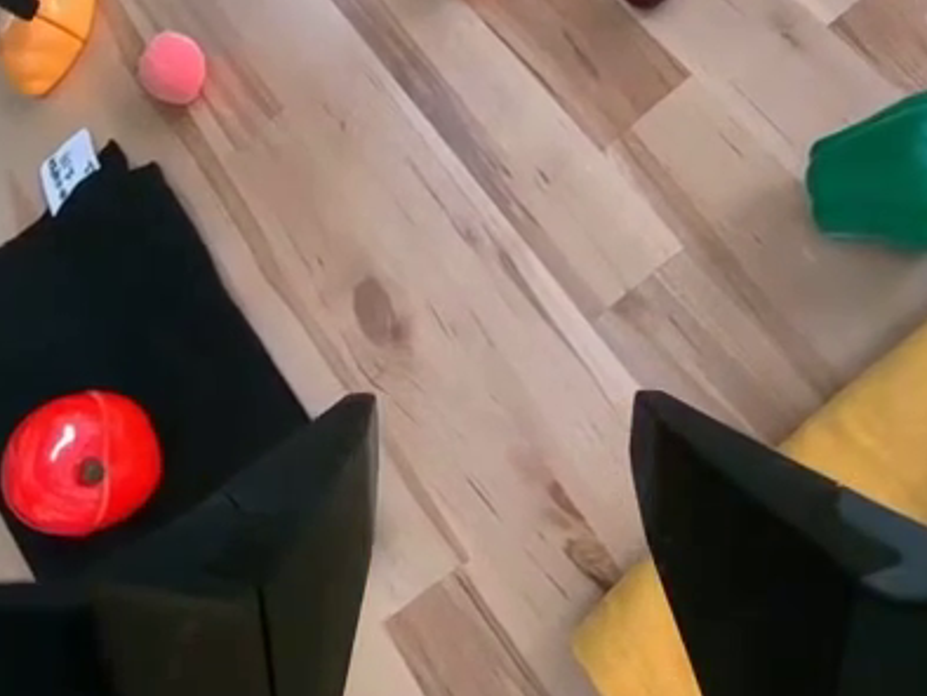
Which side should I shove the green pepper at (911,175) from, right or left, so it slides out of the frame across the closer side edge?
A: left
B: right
A
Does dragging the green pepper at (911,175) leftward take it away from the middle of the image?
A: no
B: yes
A
